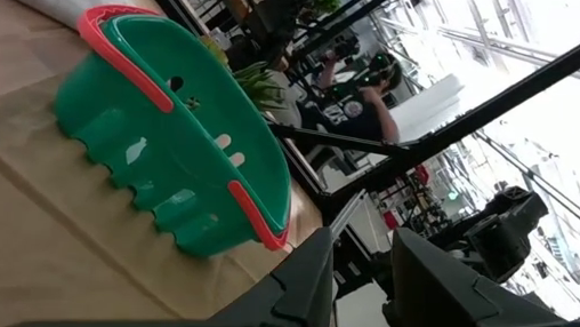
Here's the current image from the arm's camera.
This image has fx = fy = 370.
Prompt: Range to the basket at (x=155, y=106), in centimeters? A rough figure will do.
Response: 26

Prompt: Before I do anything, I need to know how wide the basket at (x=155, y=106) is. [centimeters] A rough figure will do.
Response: 20

